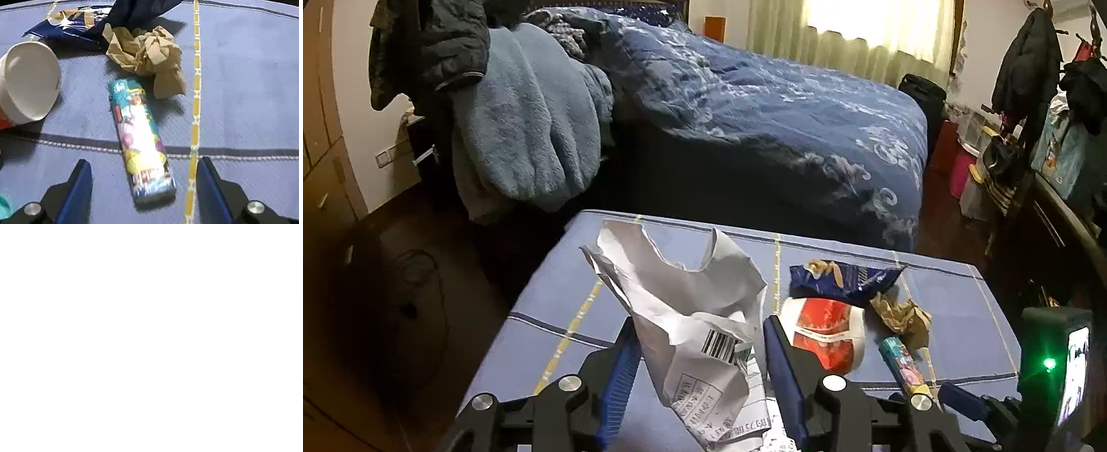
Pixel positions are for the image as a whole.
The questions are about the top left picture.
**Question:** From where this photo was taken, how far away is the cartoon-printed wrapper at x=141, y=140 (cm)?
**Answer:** 12.8

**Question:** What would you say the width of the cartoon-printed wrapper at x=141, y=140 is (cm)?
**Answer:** 2.3

